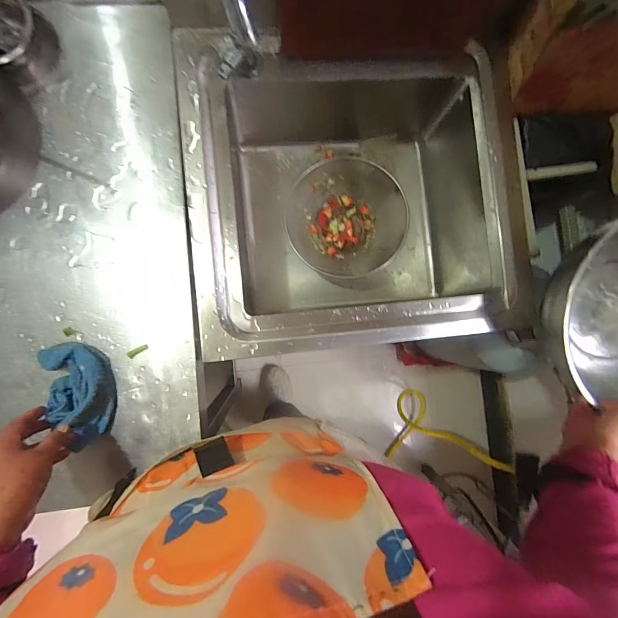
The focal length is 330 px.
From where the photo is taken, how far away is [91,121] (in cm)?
53.4

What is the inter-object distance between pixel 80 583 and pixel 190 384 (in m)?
0.347

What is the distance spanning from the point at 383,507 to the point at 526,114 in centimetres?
72.9

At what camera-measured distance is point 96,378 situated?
1.642ft

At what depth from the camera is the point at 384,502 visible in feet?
0.749

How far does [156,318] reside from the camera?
0.539 meters

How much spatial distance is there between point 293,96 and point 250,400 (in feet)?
3.349

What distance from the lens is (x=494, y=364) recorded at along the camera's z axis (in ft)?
3.297

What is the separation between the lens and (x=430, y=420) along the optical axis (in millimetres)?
1439

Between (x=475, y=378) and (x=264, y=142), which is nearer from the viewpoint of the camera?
(x=264, y=142)

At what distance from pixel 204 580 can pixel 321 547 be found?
0.215 ft

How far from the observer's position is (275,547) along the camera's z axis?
7.48 inches

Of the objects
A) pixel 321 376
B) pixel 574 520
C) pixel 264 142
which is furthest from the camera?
pixel 321 376

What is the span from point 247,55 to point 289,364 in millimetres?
1034

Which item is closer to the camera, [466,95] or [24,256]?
[24,256]

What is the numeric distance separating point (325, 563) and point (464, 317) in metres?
0.628

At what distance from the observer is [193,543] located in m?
0.204

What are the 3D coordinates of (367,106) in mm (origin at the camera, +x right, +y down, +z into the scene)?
(133, -460, 760)

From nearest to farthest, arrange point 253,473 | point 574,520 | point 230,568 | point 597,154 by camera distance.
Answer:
point 230,568, point 253,473, point 574,520, point 597,154

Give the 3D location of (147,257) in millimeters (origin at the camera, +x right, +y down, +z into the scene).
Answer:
(-261, -84, 541)

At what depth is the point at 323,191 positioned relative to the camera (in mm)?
775

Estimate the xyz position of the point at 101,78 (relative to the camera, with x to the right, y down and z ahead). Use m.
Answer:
(-0.335, -0.371, 0.539)
